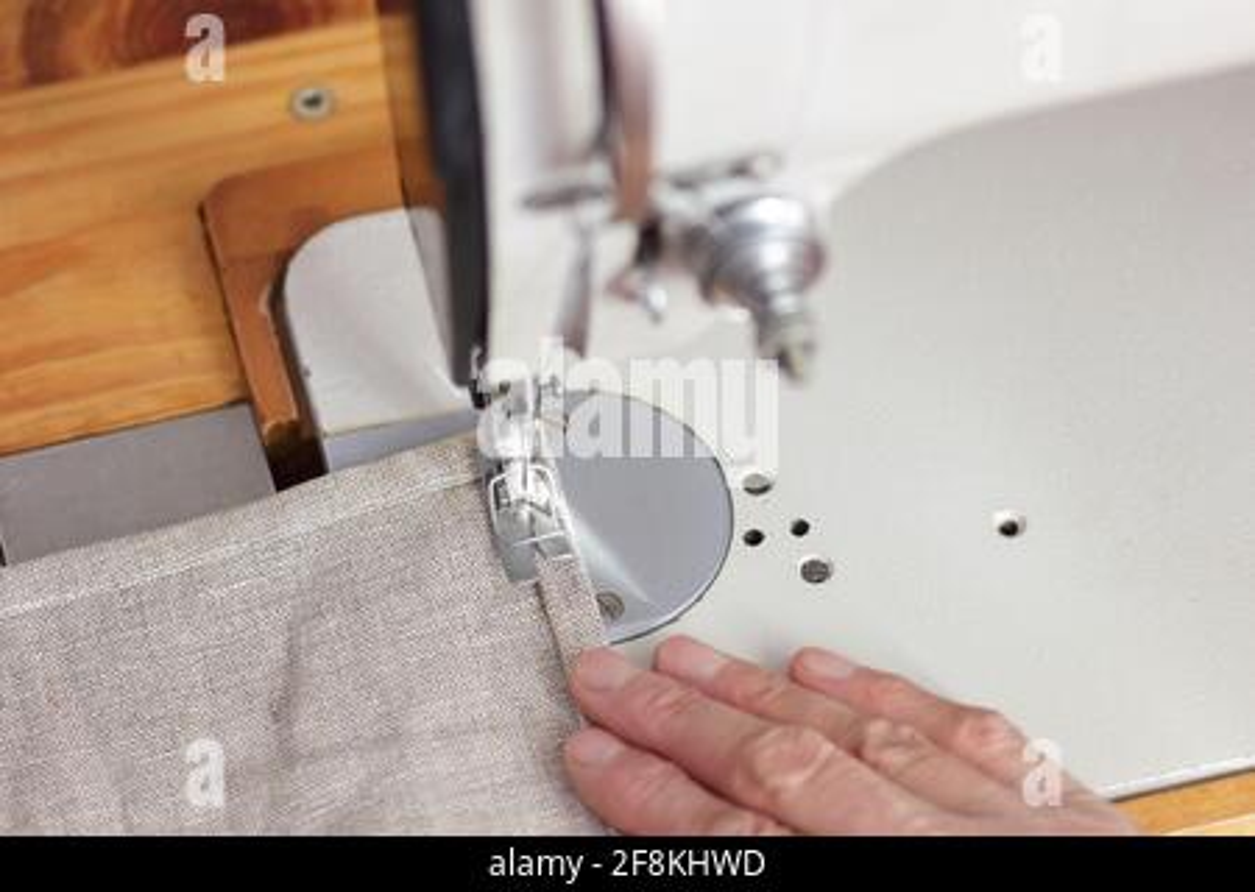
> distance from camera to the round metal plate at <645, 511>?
61.3 centimeters
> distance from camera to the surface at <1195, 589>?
61.2 centimeters
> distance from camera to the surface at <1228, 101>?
69.3 centimeters
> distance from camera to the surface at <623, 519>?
61.1 centimeters
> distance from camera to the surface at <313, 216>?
66.6 centimeters
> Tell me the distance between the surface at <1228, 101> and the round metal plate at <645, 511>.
20.5 centimeters
